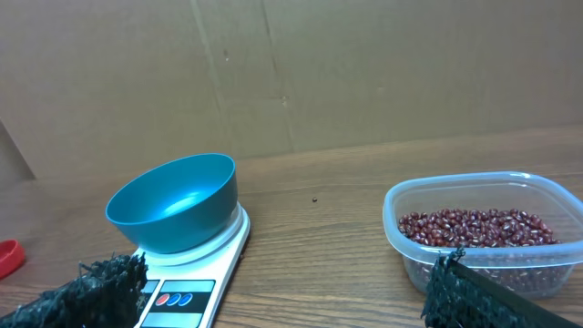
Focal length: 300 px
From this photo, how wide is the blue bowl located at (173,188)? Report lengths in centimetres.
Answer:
About 13.8 centimetres.
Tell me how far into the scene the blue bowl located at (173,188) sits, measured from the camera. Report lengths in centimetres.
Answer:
About 45.1 centimetres.
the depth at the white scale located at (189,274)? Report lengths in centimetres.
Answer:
About 34.2 centimetres.
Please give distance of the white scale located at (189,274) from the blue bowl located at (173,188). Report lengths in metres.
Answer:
About 0.154 metres.
